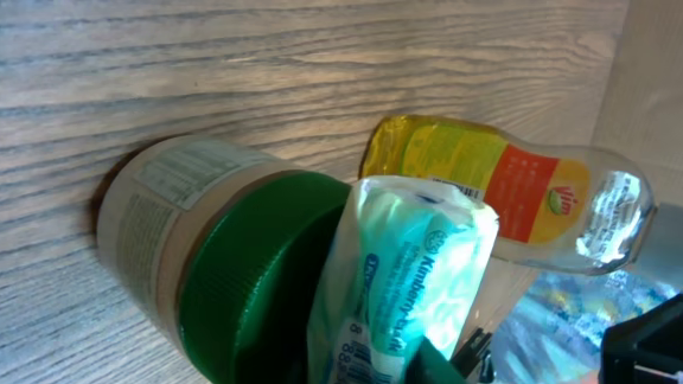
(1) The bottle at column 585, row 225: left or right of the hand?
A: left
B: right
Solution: B
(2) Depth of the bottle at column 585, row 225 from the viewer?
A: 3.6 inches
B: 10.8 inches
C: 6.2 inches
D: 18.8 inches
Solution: C
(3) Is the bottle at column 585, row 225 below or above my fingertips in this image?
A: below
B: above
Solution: B
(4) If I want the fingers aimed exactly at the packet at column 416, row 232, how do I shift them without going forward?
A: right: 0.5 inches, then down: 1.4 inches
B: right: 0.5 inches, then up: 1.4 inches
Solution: B
